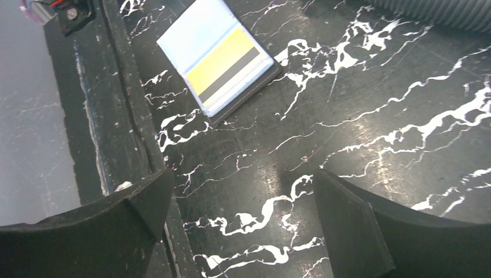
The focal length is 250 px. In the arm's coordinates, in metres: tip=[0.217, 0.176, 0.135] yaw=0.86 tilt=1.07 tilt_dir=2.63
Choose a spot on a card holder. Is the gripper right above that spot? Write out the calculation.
Card holder: pixel (226, 66)
Where the gripper would land: (282, 176)
Gap right in the picture ≈ -0.058 m
Gap up in the picture ≈ 0.124 m
Picture right, in the arm's axes = (cos(yaw), sin(yaw)) = (cos(0.86), sin(0.86)) = (0.652, 0.758)
Picture up, in the arm's axes = (-sin(yaw), cos(yaw)) = (-0.758, 0.652)
Move = gap right · picture right + gap up · picture up = -0.058 · (0.652, 0.758) + 0.124 · (-0.758, 0.652) = (-0.132, 0.037) m
Goal = tip + move = (0.217, 0.176) + (-0.132, 0.037) = (0.085, 0.213) m
Length of the move = √((-0.132)² + 0.037²) = 0.137 m
Lined up (within 0.02 m)? 0.137 ≥ 0.02, so no
